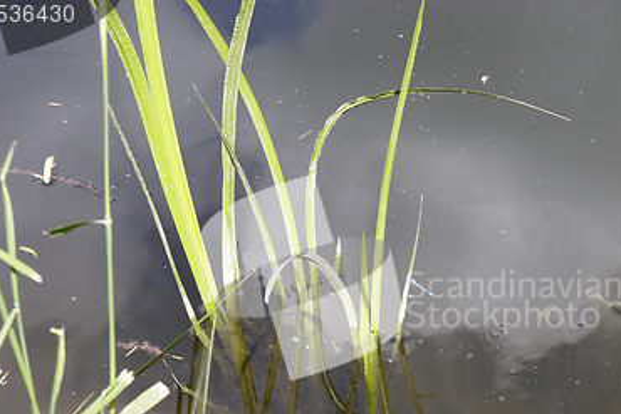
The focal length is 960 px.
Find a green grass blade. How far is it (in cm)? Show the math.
Position in the image: (160, 232)
Edges: (109, 108), (203, 342)
Size in the image = √((203 - 109)² + (342 - 108)²) = 252 px
Physical size ≈ 21.6 cm
Depth = focal length × physical size / size in the image = 960 × 21.6 / 252 = 82.3 cm
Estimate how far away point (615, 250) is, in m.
0.899
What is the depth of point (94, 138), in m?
0.970
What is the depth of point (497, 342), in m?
0.857
